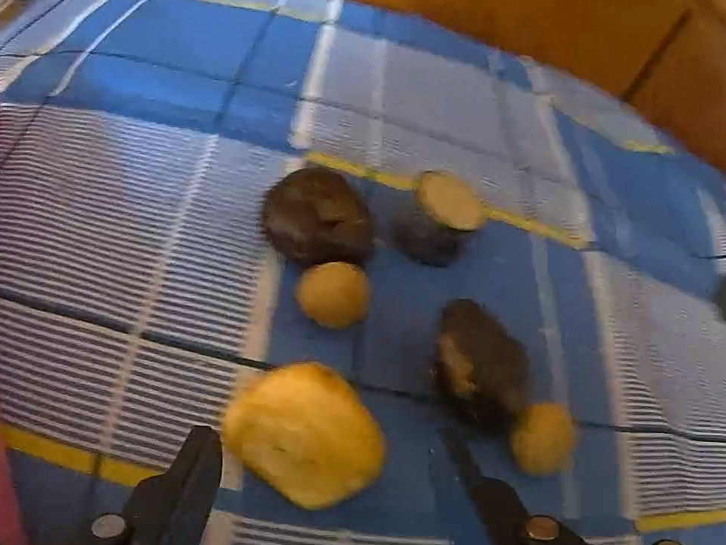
1. Right or left: which direction should I push the blue checked cloth at (146, 256) to close its gap with the photo's centre line?
right
2. To bring the blue checked cloth at (146, 256) to the middle of the view, should the viewport pan right or left?
left
